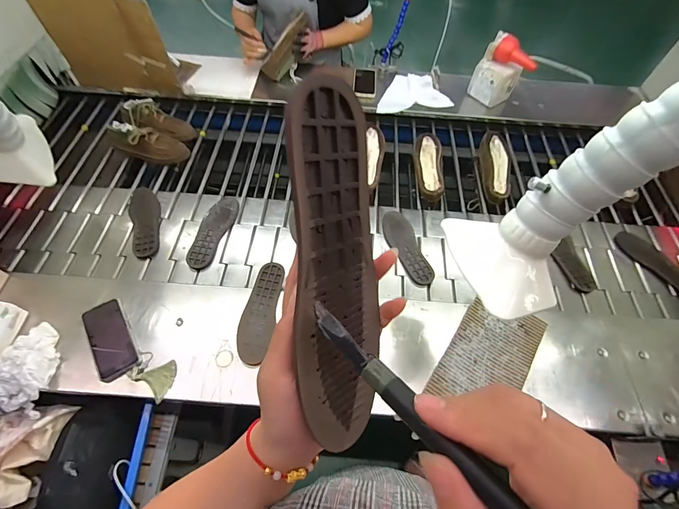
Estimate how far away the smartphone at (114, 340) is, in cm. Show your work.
Opposite edges: (96, 306), (122, 375)
Physical span parallel to the image plane ≈ 15.5 cm
Span in pixels = √((122 − 96)² + (375 − 306)²) = 74 px
Focal length ≈ 340 px
Depth = focal length × physical span / span in pixels = 340 × 15.5 / 74 = 71.2 cm
